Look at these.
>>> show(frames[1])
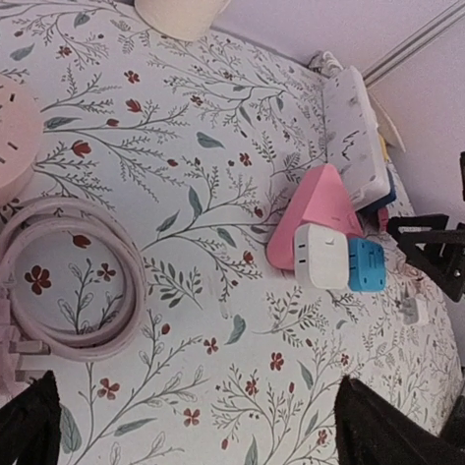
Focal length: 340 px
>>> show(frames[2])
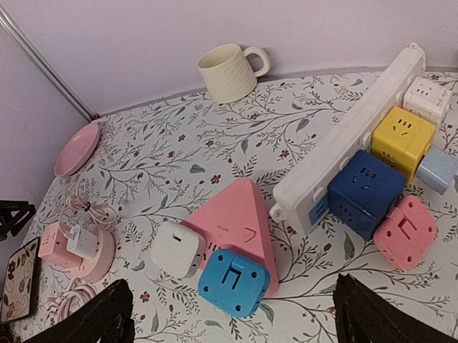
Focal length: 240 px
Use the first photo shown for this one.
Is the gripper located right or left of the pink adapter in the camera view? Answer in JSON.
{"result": "left"}
